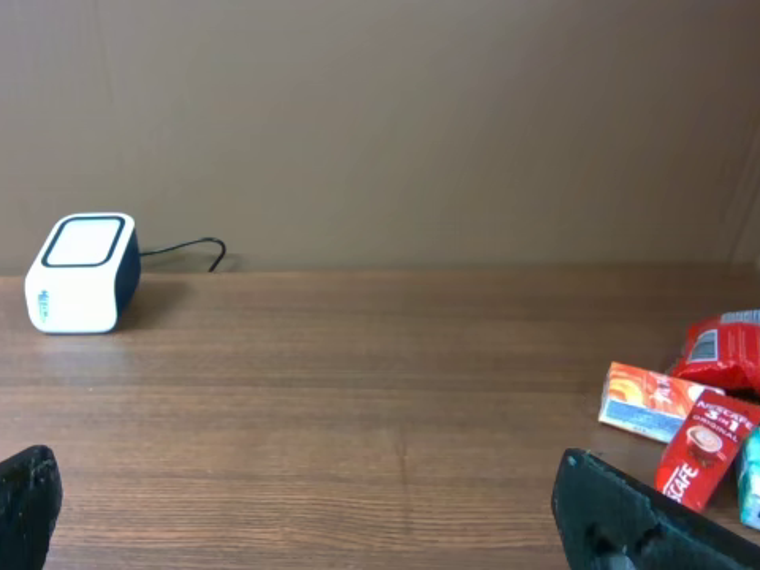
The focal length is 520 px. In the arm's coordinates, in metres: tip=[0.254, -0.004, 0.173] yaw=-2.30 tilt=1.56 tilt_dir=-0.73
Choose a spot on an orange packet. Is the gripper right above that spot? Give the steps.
Orange packet: pixel (648, 401)
Going straight down, the gripper lands: below the image
Error right in the image ~ 0.237 m
Error up in the image ~ 0.221 m
Image right, in the arm's axes = (cos(yaw), sin(yaw)) = (cos(-2.30), sin(-2.30)) = (-0.666, -0.746)
Image up, in the arm's axes = (-sin(yaw), cos(yaw)) = (0.746, -0.666)
Move = error right * image right + error up * image up = 0.237 * (-0.666, -0.746) + 0.221 * (0.746, -0.666) = (0.007, -0.324) m
Goal = tip + move = (0.254, -0.004) + (0.007, -0.324) = (0.261, -0.328) m
Length of the move = sqrt(0.007**2 + (-0.324)**2) = 0.324 m
Lined up (within 0.02 m)? 0.324 >= 0.02, so no
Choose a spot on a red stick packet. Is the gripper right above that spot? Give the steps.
Red stick packet: pixel (721, 420)
Going straight down, the gripper lands: below the image
Error right in the image ~ 0.264 m
Error up in the image ~ 0.190 m
Image right, in the arm's axes = (cos(yaw), sin(yaw)) = (cos(-2.30), sin(-2.30)) = (-0.666, -0.746)
Image up, in the arm's axes = (-sin(yaw), cos(yaw)) = (0.746, -0.666)
Move = error right * image right + error up * image up = 0.264 * (-0.666, -0.746) + 0.190 * (0.746, -0.666) = (-0.034, -0.323) m
Goal = tip + move = (0.254, -0.004) + (-0.034, -0.323) = (0.220, -0.327) m
Length of the move = sqrt((-0.034)**2 + (-0.323)**2) = 0.325 m
Lined up (within 0.02 m)? 0.325 >= 0.02, so no
